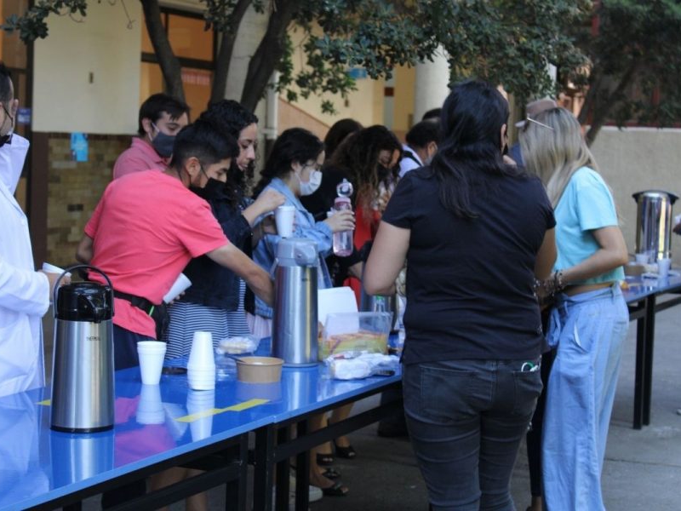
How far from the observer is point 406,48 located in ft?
22.8

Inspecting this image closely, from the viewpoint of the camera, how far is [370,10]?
715 centimetres

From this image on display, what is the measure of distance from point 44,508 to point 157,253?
1.59 m

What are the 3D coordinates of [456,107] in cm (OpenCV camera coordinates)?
(37, -47, 351)

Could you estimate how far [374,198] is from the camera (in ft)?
20.8

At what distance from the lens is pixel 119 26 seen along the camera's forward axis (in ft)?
36.2

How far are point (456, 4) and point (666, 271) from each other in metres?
2.43

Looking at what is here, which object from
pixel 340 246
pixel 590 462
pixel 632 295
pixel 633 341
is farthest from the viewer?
pixel 633 341

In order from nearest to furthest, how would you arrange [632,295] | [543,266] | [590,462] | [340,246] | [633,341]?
[543,266] → [590,462] → [340,246] → [632,295] → [633,341]

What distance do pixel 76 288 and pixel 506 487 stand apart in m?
1.62

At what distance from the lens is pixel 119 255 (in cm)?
410

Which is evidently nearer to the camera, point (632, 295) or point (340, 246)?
point (340, 246)

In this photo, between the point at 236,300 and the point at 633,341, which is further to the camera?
the point at 633,341

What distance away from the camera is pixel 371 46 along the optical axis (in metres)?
6.87

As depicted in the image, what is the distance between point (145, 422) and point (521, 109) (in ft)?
33.4

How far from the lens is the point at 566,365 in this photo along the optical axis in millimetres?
4647

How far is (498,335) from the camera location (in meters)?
3.47

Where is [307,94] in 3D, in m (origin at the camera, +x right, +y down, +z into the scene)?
(-0.32, -1.55, 10.55)

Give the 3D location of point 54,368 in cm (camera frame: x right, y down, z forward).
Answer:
(-81, 32, 308)

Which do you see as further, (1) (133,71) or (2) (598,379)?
(1) (133,71)

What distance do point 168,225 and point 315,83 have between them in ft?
21.4

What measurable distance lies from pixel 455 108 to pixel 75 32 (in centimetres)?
771

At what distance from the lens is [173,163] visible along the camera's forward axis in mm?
4268
